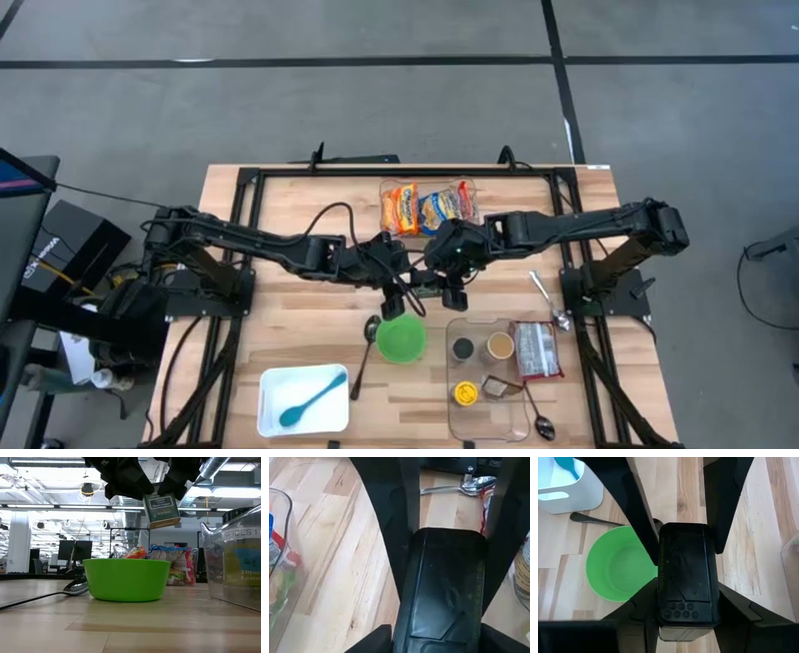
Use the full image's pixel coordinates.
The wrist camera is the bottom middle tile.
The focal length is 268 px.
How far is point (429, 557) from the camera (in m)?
0.10
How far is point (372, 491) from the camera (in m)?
0.10
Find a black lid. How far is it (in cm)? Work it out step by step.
Position in the image: (439, 599)
Edge pixels: (400, 600), (481, 609)
Size in the image = √((481 - 400)² + (609 - 600)²) = 81 px
Real size ≈ 3.0 cm
Depth = focal length × real size / size in the image = 268 × 3.0 / 81 = 9.9 cm
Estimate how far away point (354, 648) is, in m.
0.08
